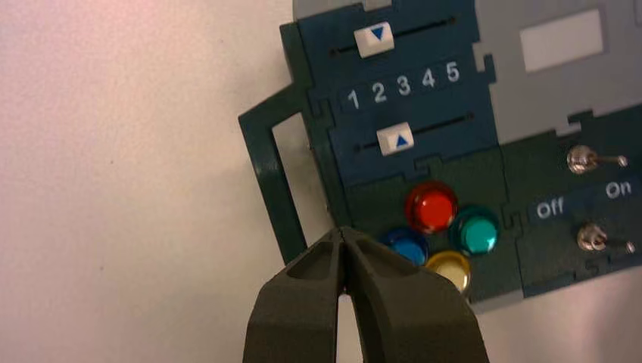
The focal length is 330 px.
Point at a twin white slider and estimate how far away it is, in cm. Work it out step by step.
Position in the image: (374, 39)
Opposite edges: (357, 45), (392, 34)
Apparent size = √((392 - 357)² + (45 - 34)²) = 37 px
Physical size ≈ 1.9 cm
Distance = focal length · physical size / apparent size = 330 · 1.9 / 37 = 16.9 cm
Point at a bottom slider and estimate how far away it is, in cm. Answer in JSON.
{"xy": [396, 140], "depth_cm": 17.8}
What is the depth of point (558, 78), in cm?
19.4
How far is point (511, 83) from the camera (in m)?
0.19
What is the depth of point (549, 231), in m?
0.21
